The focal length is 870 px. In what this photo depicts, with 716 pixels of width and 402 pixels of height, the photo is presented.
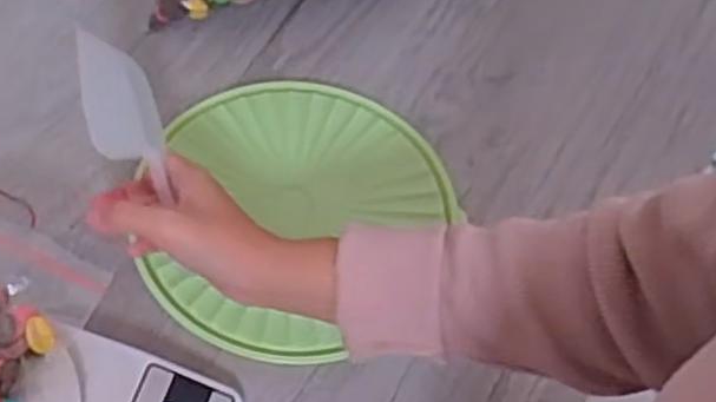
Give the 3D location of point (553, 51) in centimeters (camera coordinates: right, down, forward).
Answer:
(14.0, -11.0, 70.2)

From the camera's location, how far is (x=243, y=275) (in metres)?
0.455

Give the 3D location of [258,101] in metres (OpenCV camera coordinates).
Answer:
(-0.071, -0.070, 0.623)

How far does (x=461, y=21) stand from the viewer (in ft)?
2.281

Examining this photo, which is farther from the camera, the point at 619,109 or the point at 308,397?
the point at 619,109

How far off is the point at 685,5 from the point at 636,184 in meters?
0.189

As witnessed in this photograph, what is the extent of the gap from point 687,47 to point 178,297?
43.5 cm

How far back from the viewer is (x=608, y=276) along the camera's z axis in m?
0.415

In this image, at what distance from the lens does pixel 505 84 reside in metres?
0.674

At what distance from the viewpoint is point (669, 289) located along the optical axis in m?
0.402

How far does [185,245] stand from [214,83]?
22.2cm

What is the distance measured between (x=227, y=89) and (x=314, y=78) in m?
0.064

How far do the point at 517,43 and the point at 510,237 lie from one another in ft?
0.975

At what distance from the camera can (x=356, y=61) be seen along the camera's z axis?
656 millimetres

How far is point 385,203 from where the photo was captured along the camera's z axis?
0.592 meters

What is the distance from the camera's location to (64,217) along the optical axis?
55.5 cm

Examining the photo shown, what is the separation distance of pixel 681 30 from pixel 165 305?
1.492 feet

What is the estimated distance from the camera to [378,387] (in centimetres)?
52.9

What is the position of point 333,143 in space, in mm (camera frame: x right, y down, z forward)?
(-19, -39, 613)
